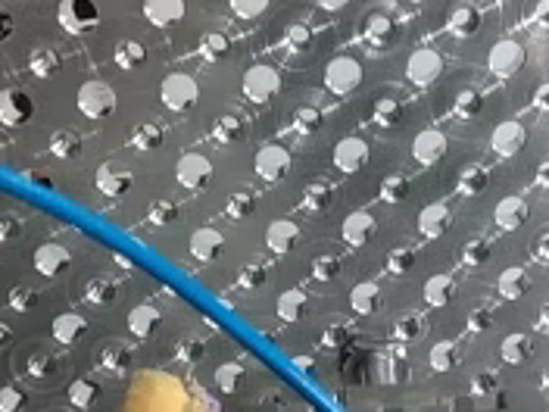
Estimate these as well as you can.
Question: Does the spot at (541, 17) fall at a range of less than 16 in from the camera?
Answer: Yes

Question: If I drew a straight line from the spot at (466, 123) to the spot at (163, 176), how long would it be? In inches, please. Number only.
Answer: 3.3

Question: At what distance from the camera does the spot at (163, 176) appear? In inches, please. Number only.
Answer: 10.2

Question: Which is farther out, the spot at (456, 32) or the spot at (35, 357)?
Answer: spot at (35, 357)

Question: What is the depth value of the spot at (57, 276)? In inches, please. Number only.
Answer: 10.7

